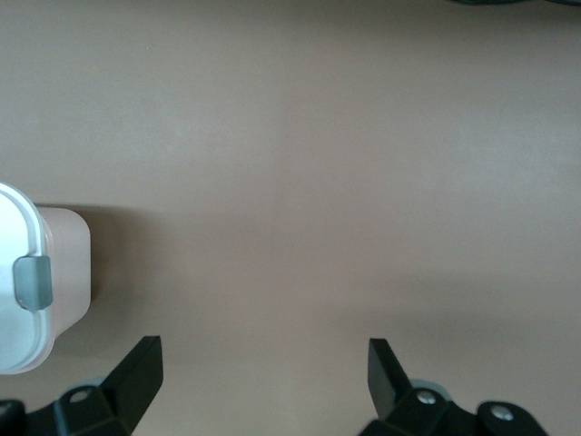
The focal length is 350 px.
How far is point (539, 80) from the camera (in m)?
0.557
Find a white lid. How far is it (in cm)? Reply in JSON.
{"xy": [27, 336], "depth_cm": 43.6}
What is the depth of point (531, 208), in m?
0.576
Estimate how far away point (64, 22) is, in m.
0.563
